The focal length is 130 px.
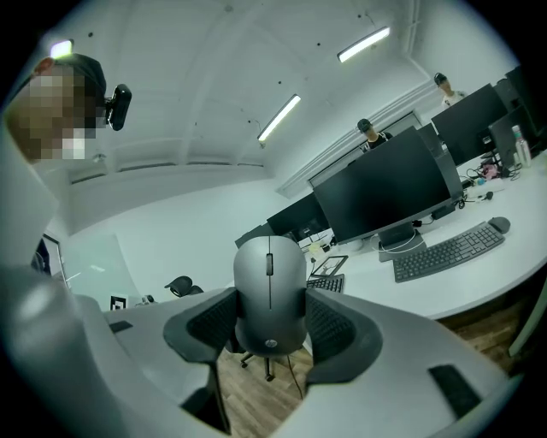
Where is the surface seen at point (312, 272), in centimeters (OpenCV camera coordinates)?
(23.6, 30.9, 73.8)

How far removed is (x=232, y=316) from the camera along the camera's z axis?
8.3 centimetres

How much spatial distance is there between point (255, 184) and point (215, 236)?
196.5 centimetres

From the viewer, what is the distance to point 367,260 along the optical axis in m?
0.530

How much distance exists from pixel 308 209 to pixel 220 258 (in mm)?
1787

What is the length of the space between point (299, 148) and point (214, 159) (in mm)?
2371

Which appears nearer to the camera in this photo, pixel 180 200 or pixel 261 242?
pixel 261 242

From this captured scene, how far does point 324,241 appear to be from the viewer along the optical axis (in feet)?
3.524

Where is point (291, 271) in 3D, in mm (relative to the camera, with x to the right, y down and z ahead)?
(13, 37, 92)

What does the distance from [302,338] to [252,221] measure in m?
2.951

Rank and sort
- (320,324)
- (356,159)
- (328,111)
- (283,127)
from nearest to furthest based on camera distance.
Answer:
1. (320,324)
2. (356,159)
3. (328,111)
4. (283,127)

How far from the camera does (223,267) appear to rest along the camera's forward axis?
214.4 cm

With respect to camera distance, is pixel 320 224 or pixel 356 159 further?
pixel 320 224

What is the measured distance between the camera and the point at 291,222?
129.0 cm

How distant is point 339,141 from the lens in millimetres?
2632

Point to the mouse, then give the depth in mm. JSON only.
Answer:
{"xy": [270, 274], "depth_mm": 89}

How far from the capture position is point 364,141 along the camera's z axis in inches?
101.98

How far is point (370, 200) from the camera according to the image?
0.467 m
